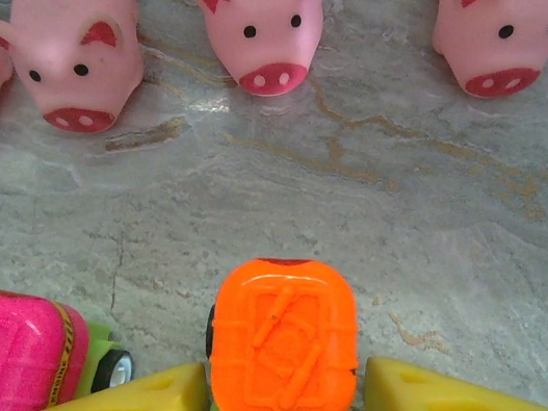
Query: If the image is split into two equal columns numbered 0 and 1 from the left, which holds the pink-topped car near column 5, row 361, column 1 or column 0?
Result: Column 0.
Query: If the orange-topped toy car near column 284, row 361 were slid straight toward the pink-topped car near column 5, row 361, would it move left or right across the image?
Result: Left.
